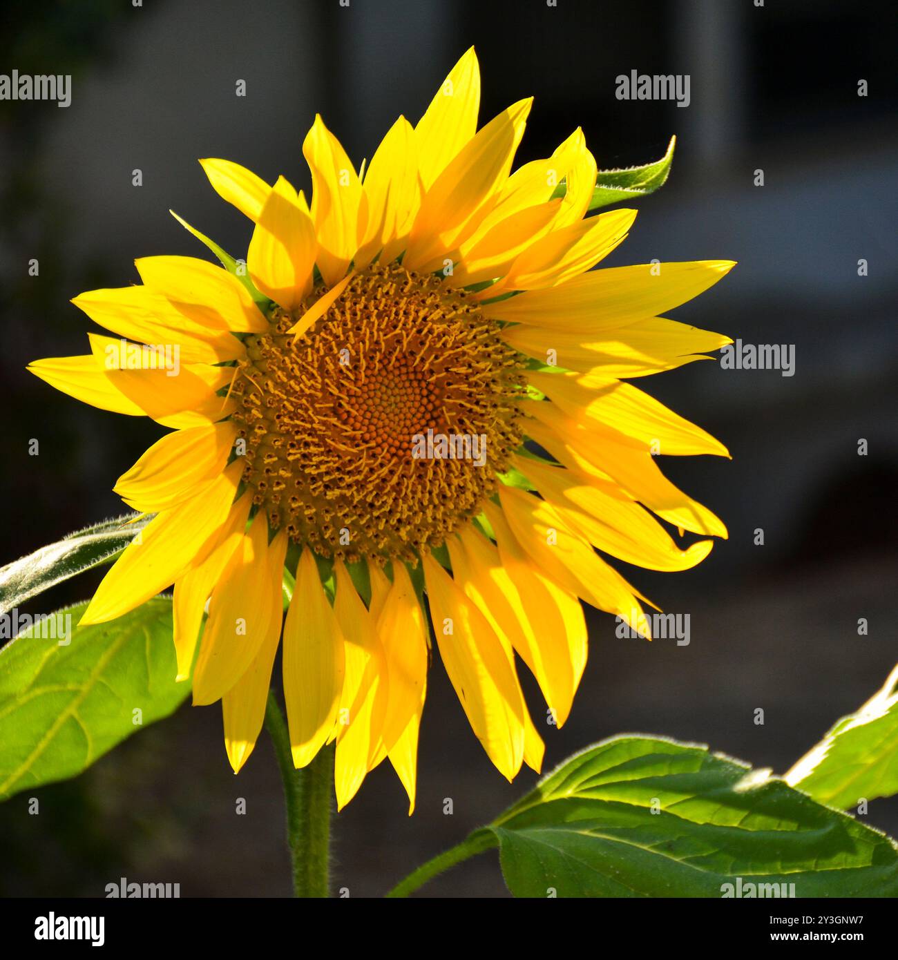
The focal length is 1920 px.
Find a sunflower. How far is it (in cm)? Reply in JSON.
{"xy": [398, 435], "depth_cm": 54.1}
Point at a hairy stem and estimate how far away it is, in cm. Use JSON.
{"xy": [304, 807], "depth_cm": 50.3}
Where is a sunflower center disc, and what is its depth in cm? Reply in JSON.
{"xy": [378, 416], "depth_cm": 53.7}
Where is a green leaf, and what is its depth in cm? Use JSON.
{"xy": [627, 181], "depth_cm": 49.9}
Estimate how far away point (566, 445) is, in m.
0.543
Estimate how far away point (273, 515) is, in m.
0.528
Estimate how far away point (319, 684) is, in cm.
50.4
